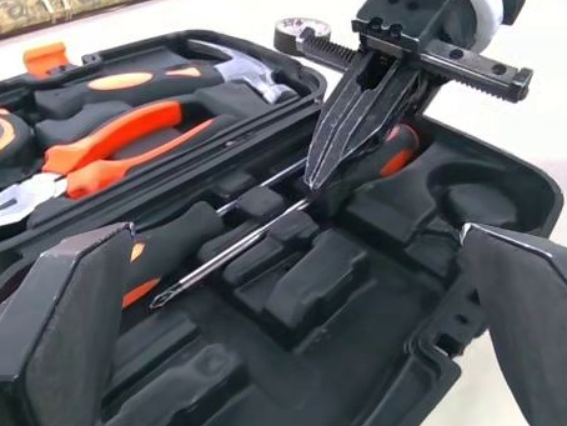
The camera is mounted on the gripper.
From where this photo was taken, how far away is point (369, 40)?
A) 23.5 cm
B) 6.1 cm
C) 9.6 cm
D) 15.0 cm
A) 23.5 cm
Which one is more distant from the lens: point (160, 385) or point (505, 235)?
A) point (505, 235)
B) point (160, 385)
B) point (160, 385)
Point (450, 134) farther than point (254, 415) by?
A) 20.0 cm
B) 11.7 cm
B) 11.7 cm
Could you estimate how far point (538, 294) is from the camera?
A) 8.0 cm
B) 15.6 cm
C) 30.4 cm
A) 8.0 cm
Looking at this photo, what's the depth of point (0, 210)?
A) 10.8 cm
B) 85.3 cm
C) 42.8 cm
D) 21.5 cm
D) 21.5 cm
